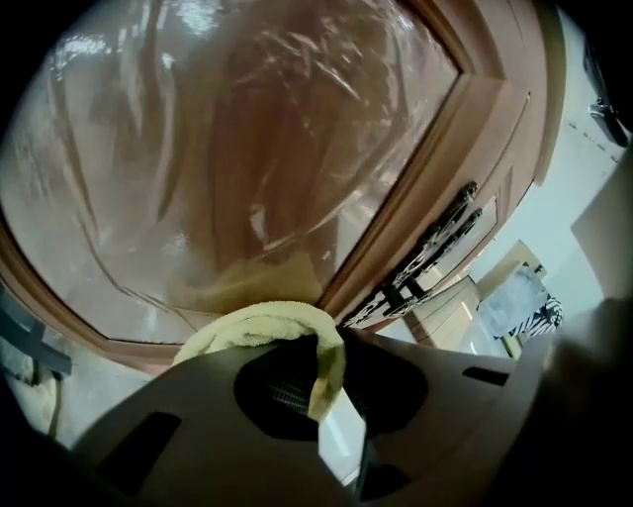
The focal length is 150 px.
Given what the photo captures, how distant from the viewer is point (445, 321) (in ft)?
2.465

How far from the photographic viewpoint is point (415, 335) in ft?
2.217

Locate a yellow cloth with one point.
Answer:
[263, 323]
